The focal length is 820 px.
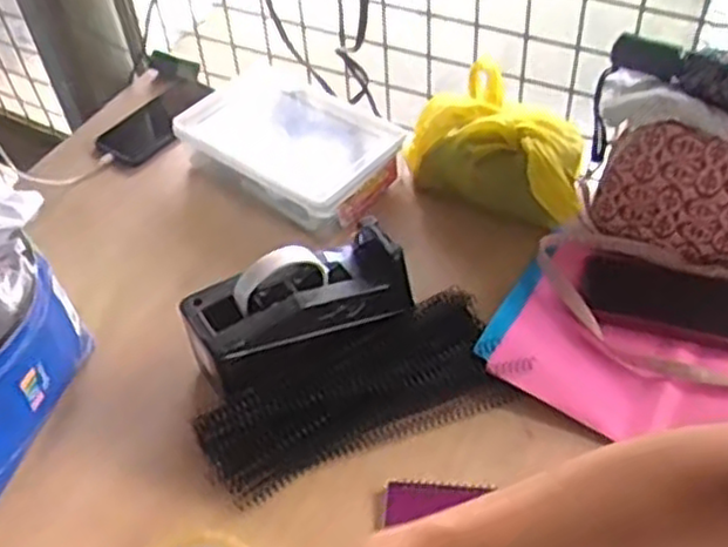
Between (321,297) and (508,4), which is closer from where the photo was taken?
(321,297)

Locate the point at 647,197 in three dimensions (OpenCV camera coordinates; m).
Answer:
(0.282, -0.075, 0.809)

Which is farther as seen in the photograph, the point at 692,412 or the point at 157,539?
the point at 692,412

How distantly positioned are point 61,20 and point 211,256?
43.3 cm

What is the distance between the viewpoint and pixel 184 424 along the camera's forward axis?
2.378 feet

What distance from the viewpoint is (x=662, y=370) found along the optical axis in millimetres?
756

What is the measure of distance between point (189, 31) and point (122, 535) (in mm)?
701

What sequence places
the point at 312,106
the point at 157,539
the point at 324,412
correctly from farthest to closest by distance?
the point at 312,106, the point at 324,412, the point at 157,539

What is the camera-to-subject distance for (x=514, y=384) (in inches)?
29.00

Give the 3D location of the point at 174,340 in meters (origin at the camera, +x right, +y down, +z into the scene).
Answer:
(-0.185, 0.066, 0.809)

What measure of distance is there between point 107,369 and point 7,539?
0.179m

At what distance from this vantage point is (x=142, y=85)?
1123mm

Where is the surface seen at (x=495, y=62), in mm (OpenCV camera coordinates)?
(146, -234, 910)

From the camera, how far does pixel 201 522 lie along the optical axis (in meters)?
0.664

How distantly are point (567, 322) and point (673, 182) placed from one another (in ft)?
0.552

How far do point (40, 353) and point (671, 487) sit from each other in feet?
1.683

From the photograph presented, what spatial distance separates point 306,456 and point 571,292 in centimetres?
30.0

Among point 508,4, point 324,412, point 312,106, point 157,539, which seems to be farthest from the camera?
point 312,106

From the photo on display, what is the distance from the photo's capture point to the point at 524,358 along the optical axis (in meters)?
0.738

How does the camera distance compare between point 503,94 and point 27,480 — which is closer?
point 27,480

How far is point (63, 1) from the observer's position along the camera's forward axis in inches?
41.97

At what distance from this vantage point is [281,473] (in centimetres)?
70.0

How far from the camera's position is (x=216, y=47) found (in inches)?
43.69
